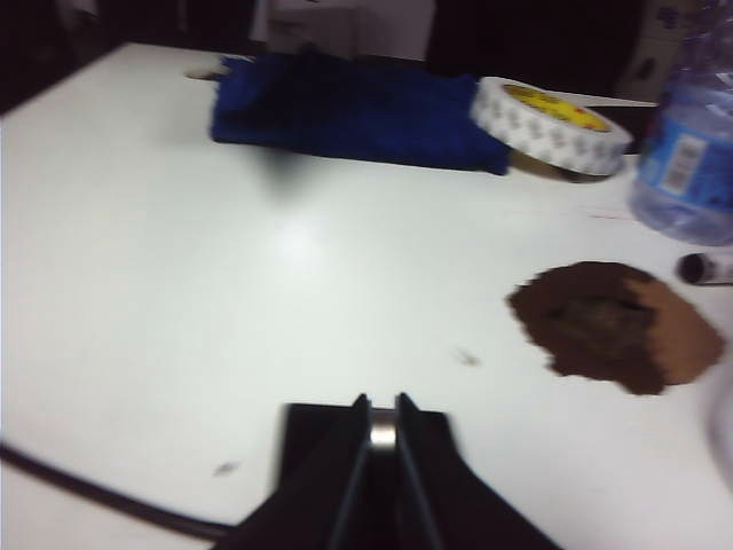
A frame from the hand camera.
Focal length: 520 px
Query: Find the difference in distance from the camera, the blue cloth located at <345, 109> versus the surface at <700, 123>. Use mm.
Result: 93 mm
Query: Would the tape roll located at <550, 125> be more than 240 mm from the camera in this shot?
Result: yes
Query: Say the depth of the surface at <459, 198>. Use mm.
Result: 313 mm
